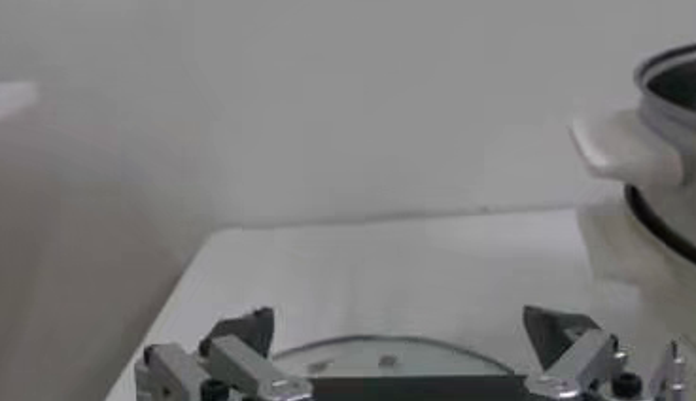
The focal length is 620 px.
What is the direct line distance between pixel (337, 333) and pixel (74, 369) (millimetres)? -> 486 mm
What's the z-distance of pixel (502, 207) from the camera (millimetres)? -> 709 mm
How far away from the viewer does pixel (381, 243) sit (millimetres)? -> 670 mm
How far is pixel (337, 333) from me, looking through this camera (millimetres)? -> 527 mm
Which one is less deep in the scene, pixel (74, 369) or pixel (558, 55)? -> pixel (558, 55)
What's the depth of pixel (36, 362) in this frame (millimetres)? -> 841 mm
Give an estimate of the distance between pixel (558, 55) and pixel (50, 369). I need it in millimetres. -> 751 mm
